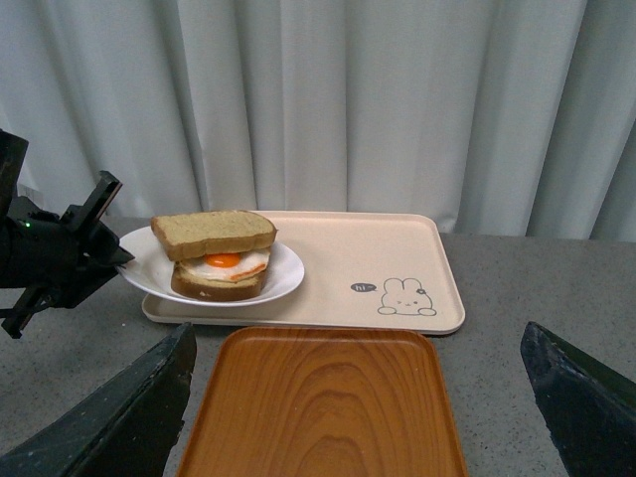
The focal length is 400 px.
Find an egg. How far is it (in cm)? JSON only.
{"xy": [226, 267], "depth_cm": 45.7}
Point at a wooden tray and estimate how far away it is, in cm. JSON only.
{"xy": [301, 401], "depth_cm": 36.2}
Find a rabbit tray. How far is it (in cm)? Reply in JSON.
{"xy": [379, 272], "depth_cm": 53.4}
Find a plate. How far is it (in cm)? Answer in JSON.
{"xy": [149, 272], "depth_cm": 44.9}
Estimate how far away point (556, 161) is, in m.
0.575
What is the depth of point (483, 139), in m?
0.571
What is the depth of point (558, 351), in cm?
8.5
